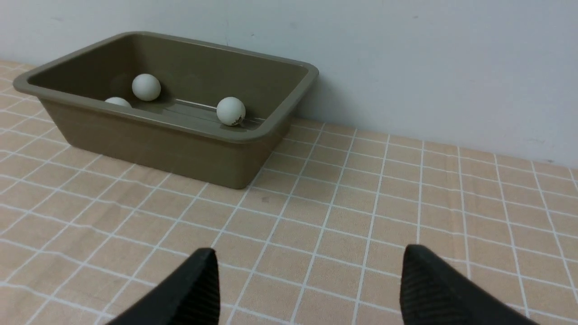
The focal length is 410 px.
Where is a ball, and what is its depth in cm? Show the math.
Position in the image: (145, 82)
Edge pixels: (132, 87), (160, 87)
Size in pixels = 160 − 132 = 28 px
Actual size ≈ 4.0 cm
Distance from the camera = focal length × actual size / size in pixels = 410 × 4.0 / 28 = 58.6 cm
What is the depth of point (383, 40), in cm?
53.2
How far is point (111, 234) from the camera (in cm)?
39.7
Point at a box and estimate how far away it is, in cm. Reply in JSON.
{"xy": [165, 134], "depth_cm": 42.8}
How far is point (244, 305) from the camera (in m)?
0.342
